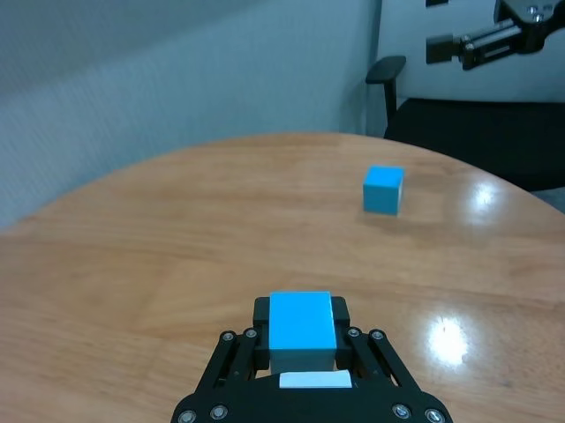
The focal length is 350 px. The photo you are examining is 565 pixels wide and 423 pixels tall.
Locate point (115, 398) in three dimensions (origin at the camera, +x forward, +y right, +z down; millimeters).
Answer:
(213, -101, 114)

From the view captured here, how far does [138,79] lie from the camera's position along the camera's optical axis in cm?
48.9

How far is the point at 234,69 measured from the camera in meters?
0.650

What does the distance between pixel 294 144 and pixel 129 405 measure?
323 mm

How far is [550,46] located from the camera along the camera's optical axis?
3.215 feet

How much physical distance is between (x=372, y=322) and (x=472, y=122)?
104.3 centimetres

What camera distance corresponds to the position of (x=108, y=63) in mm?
447

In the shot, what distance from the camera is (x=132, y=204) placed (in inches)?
15.18

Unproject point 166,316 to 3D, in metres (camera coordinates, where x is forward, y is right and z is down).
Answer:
(0.257, -0.083, 0.076)

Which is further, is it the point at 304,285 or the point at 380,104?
the point at 380,104

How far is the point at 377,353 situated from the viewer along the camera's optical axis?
0.137 meters

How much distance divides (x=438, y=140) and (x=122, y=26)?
0.868 metres

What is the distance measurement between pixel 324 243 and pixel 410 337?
102 mm

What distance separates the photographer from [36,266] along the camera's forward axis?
1.073 feet

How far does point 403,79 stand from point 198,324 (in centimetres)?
119.9

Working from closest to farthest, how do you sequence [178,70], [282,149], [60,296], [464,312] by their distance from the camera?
[464,312] → [60,296] → [282,149] → [178,70]

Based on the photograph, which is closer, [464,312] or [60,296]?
[464,312]

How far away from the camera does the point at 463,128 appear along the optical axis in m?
1.036

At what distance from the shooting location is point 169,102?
0.543 metres

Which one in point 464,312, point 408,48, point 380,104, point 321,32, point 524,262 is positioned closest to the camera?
point 464,312

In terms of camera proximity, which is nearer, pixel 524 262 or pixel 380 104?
pixel 524 262

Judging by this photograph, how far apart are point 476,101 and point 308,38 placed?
2.180 ft

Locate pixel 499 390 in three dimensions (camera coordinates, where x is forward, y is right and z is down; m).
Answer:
(0.183, 0.118, 0.094)
